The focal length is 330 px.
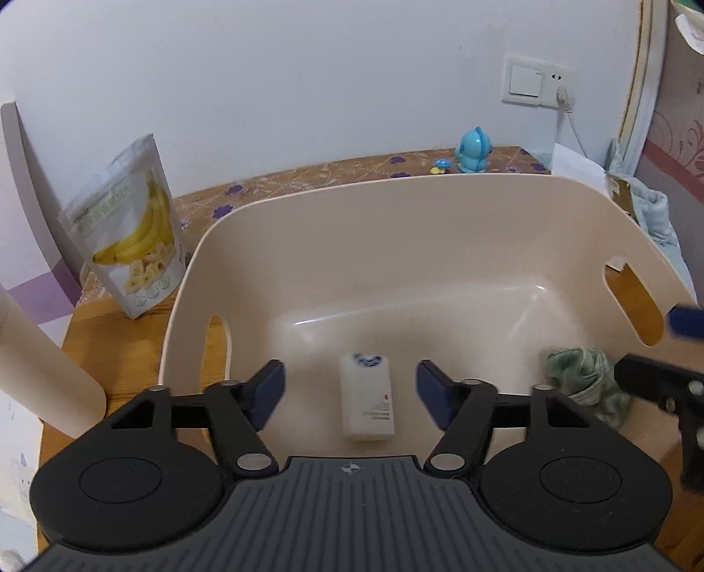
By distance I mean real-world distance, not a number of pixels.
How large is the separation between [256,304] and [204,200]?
0.28 meters

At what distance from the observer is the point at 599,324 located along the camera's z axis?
0.716ft

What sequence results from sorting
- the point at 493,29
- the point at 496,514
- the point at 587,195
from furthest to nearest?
the point at 493,29 > the point at 587,195 > the point at 496,514

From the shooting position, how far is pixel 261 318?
25.4 cm

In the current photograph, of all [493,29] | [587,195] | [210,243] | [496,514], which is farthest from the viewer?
[493,29]

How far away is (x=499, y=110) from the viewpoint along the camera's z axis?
18.38 inches

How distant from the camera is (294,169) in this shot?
0.48 m

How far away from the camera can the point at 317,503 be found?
5.0 cm

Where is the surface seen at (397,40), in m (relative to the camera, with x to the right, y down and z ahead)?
(0.064, -0.349, 0.361)

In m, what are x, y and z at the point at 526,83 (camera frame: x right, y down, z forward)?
(0.302, -0.355, 0.426)

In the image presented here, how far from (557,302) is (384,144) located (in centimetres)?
35.3

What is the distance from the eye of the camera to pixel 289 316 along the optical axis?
271 mm

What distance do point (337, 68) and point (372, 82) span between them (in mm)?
57

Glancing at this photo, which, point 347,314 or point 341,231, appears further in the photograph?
point 347,314

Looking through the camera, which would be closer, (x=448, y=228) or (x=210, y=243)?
(x=210, y=243)

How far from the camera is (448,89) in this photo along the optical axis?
1.406 feet

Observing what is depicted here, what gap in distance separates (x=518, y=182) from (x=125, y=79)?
19.35 inches

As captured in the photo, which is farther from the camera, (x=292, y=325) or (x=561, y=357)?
(x=292, y=325)

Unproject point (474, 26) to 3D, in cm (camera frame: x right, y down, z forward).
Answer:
(18.5, -39.6, 35.1)

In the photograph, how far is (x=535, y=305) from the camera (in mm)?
271

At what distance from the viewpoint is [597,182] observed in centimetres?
30.2

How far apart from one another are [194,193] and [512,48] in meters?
0.57

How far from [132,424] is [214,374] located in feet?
0.62
